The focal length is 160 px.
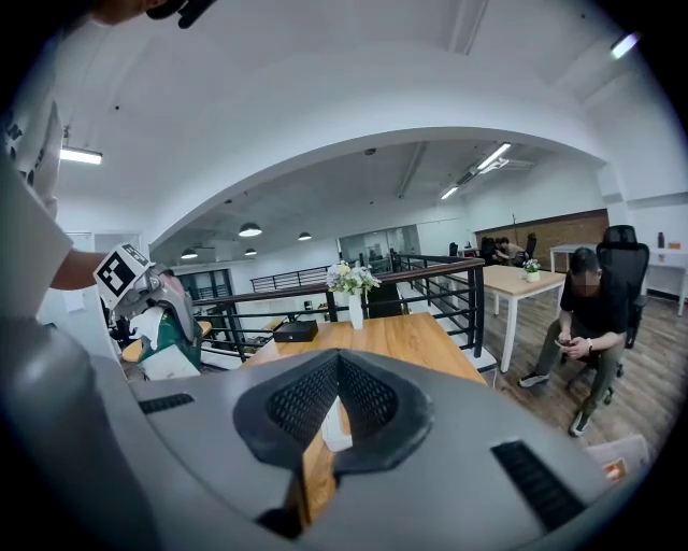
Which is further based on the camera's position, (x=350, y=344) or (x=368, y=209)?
(x=368, y=209)

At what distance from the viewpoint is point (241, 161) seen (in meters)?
1.36

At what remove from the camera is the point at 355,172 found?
4.19 meters

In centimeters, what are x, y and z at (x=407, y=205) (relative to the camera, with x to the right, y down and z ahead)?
(274.2, -269.7, 604.4)

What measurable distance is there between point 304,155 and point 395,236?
6.00 metres

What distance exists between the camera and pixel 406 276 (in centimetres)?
120.2

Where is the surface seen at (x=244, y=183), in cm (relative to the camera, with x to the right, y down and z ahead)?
(-100.3, -92.0, 143.3)

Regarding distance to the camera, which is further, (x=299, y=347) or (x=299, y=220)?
(x=299, y=220)

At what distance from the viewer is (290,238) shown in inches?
280.76

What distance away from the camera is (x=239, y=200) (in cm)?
429.7

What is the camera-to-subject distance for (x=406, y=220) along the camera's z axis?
6142 mm

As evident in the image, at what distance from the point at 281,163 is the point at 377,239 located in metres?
5.94

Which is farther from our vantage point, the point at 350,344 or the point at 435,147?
the point at 435,147

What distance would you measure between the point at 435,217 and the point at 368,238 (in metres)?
2.95

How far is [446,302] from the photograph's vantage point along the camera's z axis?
1885 millimetres

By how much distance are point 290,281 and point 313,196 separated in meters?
3.96

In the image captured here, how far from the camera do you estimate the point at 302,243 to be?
7.15m

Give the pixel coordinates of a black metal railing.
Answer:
(430, 283)
